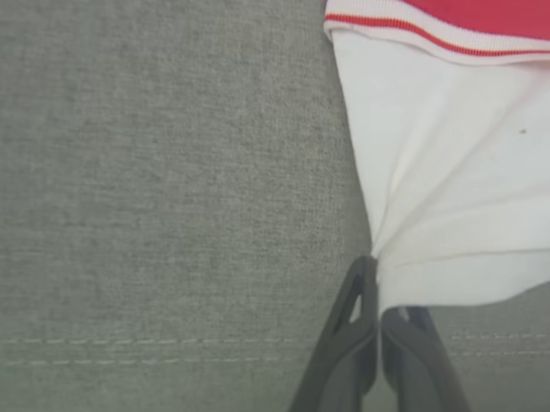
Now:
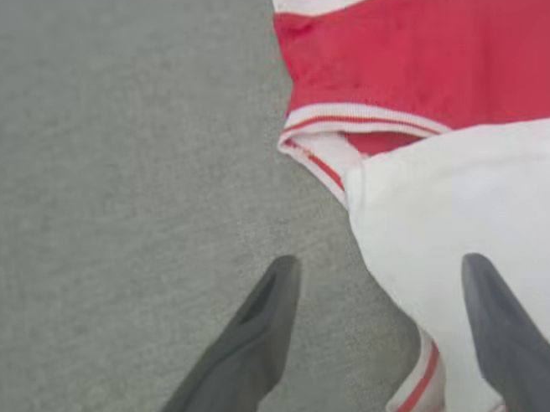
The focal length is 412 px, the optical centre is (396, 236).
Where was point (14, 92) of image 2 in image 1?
out of view
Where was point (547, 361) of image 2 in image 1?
on the gripper
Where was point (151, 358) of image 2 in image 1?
out of view
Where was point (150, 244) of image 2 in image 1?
out of view
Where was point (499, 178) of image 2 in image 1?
out of view
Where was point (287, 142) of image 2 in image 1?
out of view
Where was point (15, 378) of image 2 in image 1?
out of view
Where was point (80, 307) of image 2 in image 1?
out of view
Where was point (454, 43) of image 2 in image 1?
out of view
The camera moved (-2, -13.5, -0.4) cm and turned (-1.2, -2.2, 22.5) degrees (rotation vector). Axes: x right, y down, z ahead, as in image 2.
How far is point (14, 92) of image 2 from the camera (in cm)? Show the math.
Match in image 1: out of view, so can't triangulate
Depth by eye: about 19.8 cm
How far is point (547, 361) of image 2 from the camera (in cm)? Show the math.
Match in image 1: it moves with the camera, so can't triangulate
Depth by eye: about 7.2 cm
